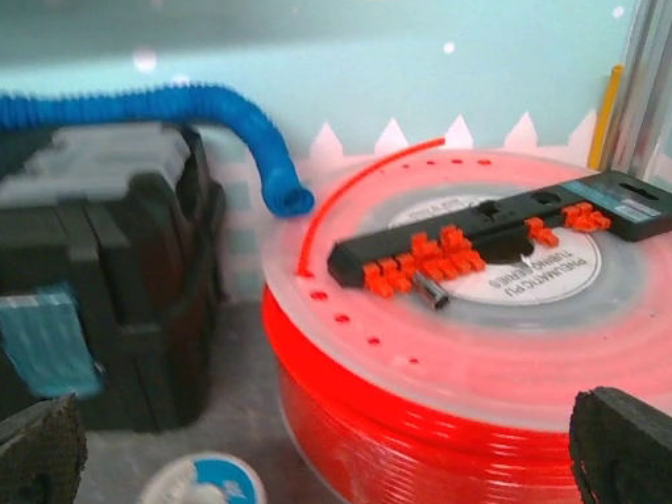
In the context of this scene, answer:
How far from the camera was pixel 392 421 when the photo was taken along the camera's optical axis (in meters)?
0.25

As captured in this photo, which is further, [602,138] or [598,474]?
[602,138]

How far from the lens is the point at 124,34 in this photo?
0.40 metres

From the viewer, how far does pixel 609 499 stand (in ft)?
0.29

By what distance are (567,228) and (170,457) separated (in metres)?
0.31

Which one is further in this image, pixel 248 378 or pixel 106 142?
pixel 248 378

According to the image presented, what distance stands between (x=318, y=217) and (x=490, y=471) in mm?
178

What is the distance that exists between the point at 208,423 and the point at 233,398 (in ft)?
0.09

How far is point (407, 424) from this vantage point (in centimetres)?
24.7

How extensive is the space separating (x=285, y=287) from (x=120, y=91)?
25.1 centimetres

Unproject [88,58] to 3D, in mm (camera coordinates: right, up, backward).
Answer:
(-203, 159, -405)

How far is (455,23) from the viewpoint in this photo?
0.42 meters

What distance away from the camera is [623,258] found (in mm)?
325

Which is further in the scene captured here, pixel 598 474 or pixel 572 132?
pixel 572 132

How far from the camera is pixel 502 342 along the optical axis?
0.866ft

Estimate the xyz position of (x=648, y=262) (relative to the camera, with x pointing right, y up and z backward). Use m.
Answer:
(0.192, -0.006, -0.322)

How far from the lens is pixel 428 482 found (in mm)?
259

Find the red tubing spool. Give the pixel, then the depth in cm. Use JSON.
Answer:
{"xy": [469, 367], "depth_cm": 24.9}
